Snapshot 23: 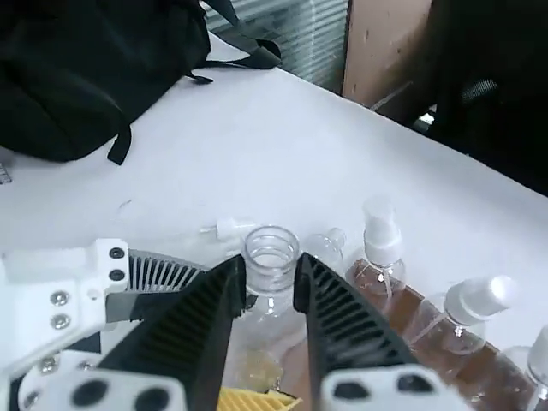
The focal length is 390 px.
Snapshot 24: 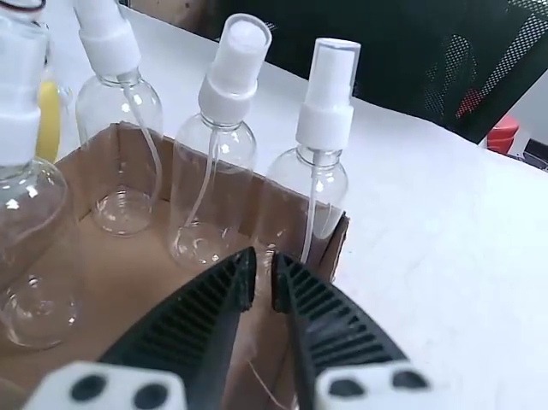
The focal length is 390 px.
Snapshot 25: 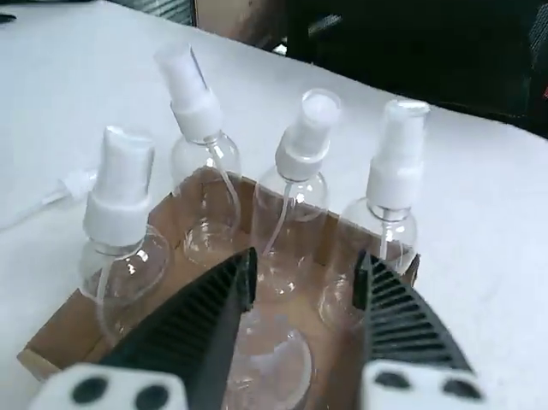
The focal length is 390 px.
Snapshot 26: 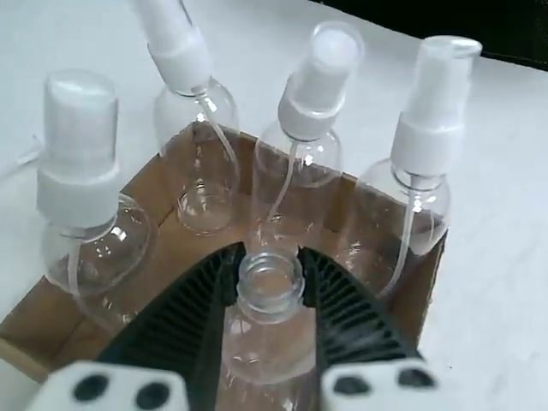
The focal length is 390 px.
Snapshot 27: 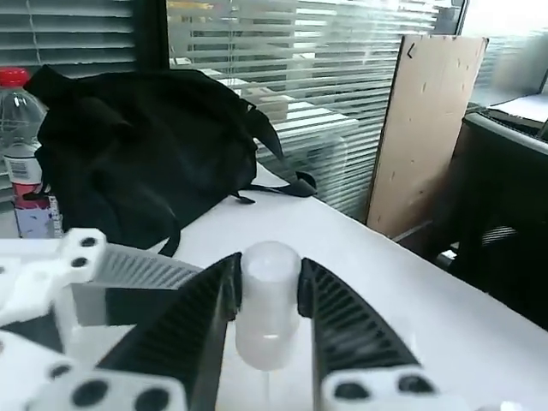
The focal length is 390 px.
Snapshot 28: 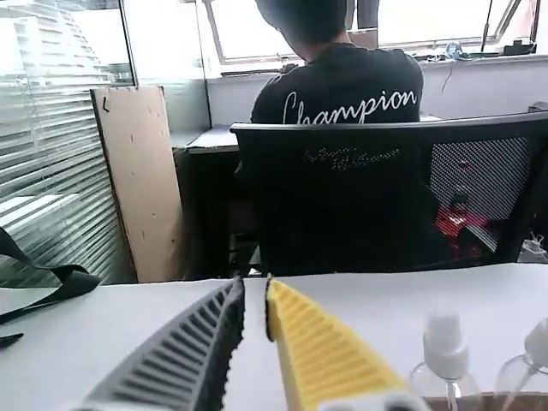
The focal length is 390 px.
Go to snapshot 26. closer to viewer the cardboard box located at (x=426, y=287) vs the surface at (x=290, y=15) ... the cardboard box located at (x=426, y=287)
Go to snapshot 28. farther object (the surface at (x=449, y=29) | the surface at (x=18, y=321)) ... the surface at (x=449, y=29)
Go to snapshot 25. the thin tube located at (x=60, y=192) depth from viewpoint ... 30.9 cm
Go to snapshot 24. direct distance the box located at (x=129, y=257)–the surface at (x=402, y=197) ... 22.4 cm
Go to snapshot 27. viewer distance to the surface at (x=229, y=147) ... 67.4 cm
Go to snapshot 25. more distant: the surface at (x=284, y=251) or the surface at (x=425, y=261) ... the surface at (x=425, y=261)
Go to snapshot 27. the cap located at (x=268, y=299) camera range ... 13.5 cm
